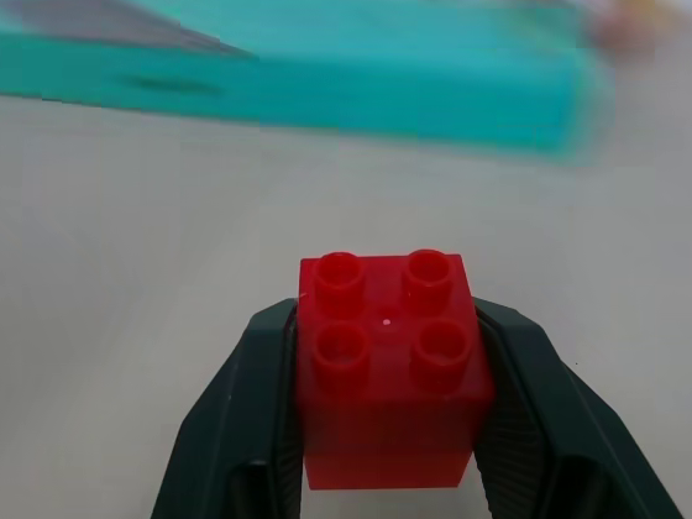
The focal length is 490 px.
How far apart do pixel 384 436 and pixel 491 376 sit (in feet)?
0.06

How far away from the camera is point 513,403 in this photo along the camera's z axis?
0.07 m

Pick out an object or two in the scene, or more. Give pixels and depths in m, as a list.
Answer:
- red cube (389,365): 0.073 m

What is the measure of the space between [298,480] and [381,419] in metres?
0.01

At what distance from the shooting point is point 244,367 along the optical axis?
0.07 metres

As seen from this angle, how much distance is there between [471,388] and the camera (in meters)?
0.07

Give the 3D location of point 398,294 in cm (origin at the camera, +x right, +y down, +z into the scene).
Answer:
(0.9, 0.6, 8.2)

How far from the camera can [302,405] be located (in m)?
0.07

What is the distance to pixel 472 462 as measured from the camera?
10.6 cm

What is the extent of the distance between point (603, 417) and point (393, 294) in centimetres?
3.4

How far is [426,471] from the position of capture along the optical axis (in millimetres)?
84

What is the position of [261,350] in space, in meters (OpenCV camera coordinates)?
(-0.012, 0.013, 0.070)

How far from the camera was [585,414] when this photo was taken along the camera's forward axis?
0.06 m

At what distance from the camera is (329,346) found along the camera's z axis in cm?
7.3
